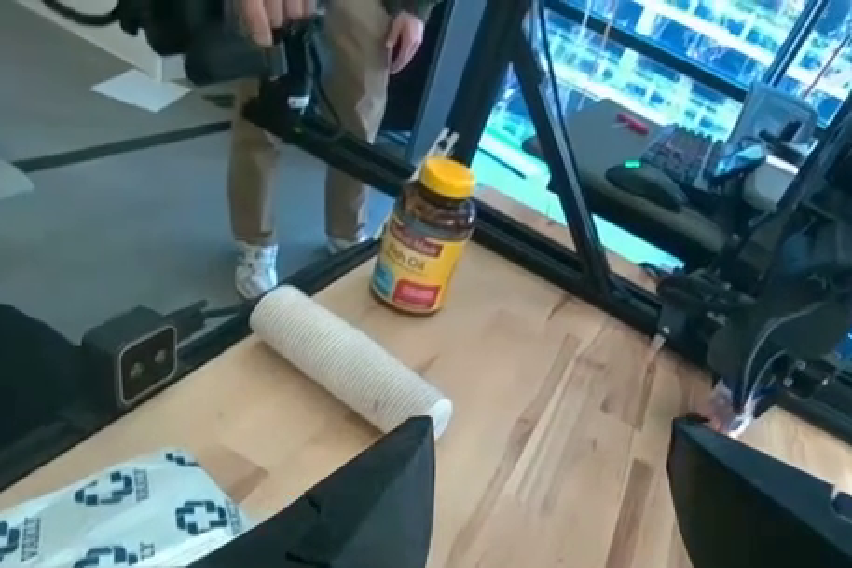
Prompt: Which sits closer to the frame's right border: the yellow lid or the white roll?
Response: the yellow lid

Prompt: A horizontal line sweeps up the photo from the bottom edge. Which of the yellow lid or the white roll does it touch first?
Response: the white roll

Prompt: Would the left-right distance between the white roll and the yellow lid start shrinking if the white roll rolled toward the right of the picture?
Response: yes

